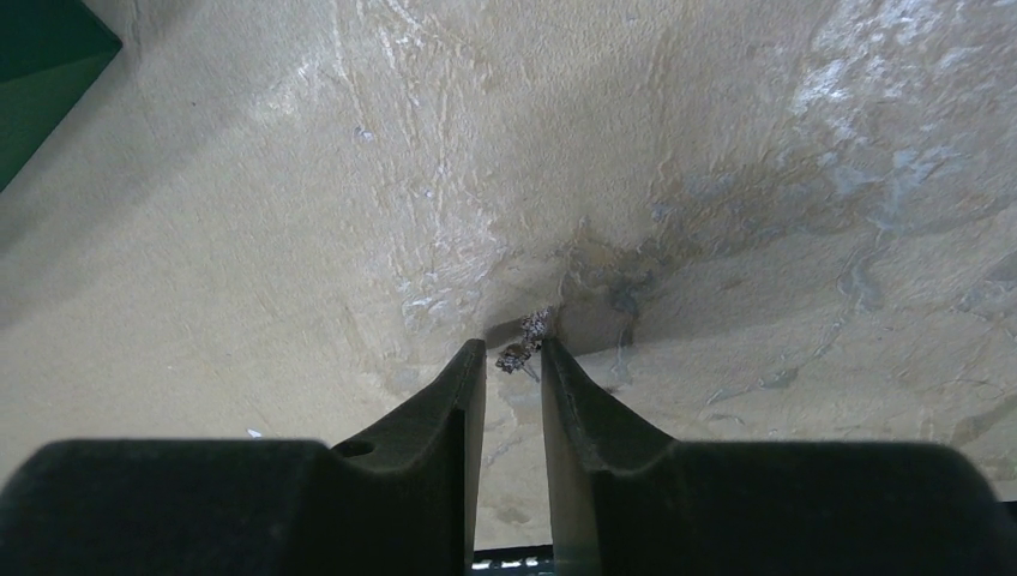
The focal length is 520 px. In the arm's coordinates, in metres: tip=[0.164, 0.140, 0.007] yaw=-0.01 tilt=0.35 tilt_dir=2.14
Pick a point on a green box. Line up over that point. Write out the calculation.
Green box: pixel (58, 45)
Where the gripper would land: (513, 346)
Gap right in the picture ≈ -0.092 m
Gap up in the picture ≈ 0.079 m
Picture right, in the arm's axes = (cos(yaw), sin(yaw)) = (cos(-0.01), sin(-0.01)) = (1.000, -0.010)
Picture up, in the arm's axes = (-sin(yaw), cos(yaw)) = (0.010, 1.000)
Move = gap right * picture right + gap up * picture up = -0.092 * (1.000, -0.010) + 0.079 * (0.010, 1.000) = (-0.091, 0.080) m
Goal = tip + move = (0.164, 0.140) + (-0.091, 0.080) = (0.073, 0.220) m
Length of the move = sqrt((-0.091)^2 + 0.080^2) = 0.121 m
Lined up to begin with (within 0.02 m)? 0.121 >= 0.02, so no
